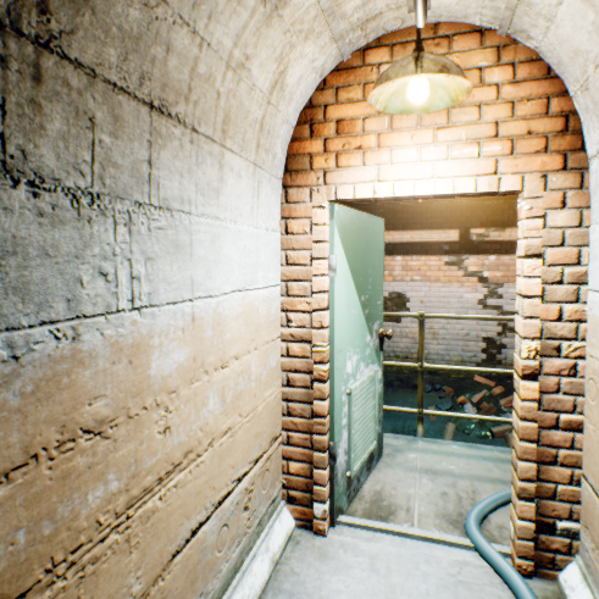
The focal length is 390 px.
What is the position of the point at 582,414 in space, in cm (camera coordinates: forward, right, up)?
(205, 150, -60)

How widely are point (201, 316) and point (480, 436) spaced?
5452mm

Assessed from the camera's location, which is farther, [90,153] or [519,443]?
[519,443]

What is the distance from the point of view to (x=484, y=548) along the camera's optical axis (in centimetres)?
232

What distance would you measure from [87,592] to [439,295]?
21.0ft

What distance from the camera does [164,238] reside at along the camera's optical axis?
1.41 m

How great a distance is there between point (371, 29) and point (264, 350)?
6.25ft

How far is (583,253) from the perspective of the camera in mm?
1971

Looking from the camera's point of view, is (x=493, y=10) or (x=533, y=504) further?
(x=533, y=504)

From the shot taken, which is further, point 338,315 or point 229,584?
point 338,315

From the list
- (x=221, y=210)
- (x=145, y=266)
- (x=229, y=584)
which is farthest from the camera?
(x=229, y=584)

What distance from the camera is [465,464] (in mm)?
3407

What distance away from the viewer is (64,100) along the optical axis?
995 mm

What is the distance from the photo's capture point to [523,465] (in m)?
2.14

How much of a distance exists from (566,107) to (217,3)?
1.76 meters

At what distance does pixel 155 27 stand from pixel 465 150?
163 cm

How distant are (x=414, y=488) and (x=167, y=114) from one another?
9.94 feet

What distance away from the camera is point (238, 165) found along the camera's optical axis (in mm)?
1894

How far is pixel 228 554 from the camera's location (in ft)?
6.44

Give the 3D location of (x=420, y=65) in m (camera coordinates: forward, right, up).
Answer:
(1.62, 0.52, 1.01)

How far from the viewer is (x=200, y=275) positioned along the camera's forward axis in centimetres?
164

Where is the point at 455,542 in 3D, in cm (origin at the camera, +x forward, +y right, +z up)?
(244, 96, -148)

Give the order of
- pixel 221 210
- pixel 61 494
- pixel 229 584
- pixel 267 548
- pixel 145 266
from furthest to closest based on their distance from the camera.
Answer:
pixel 267 548 → pixel 229 584 → pixel 221 210 → pixel 145 266 → pixel 61 494
